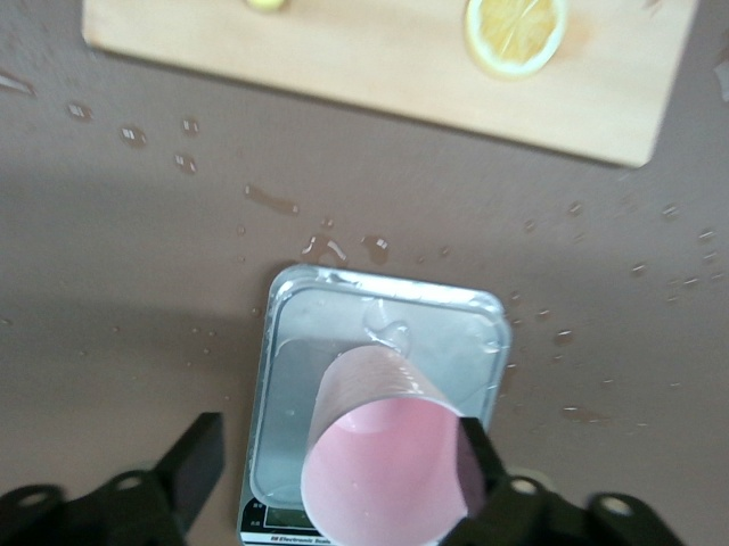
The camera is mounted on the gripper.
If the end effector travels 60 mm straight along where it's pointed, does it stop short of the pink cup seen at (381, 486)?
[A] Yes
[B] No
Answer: B
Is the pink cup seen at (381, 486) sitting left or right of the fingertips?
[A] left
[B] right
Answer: B
